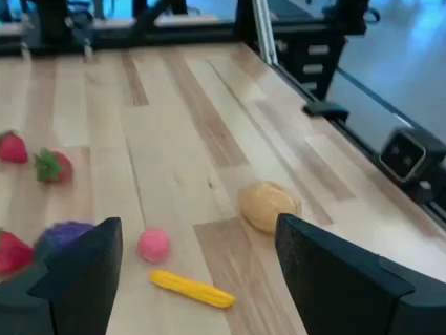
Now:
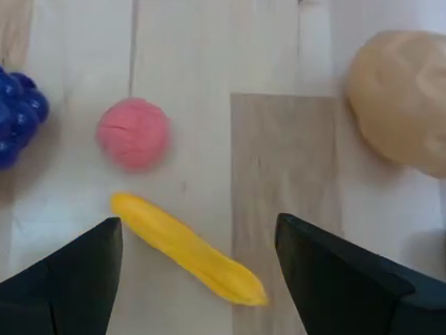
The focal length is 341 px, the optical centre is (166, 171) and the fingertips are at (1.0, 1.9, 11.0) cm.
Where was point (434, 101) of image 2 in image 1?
[268, 201]
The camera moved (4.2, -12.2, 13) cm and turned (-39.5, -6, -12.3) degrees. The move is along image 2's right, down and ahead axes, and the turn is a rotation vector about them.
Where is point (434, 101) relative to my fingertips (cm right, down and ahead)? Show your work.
In image 1: (268, 201)
Lens distortion: small
With the camera's turn undone = (268, 201) rotated by (39.5, 6, 12.3) degrees = (351, -31)
Parallax in y = -31 - 101 = -132 px
Pixels from centre = -31 - 171 = -202 px
Depth = (focal length × move down - pixels from centre × move ahead) / parallax = (341 × (-12.2) - (-202) × 13) / (-132) = (-4160.2 - (-2626)) / (-132) = -1534.2 / (-132) = 11.6 cm
Right of the camera ≈ 9.3 cm
Down from the camera ≈ -2.4 cm
Offset = (right, down, depth) - fingertips = (9.3, -2.4, 11.6) - (1.0, 1.9, 11.0) = (8.3, -4.3, 0.6) cm
Would closing now pinch that exact spot? no
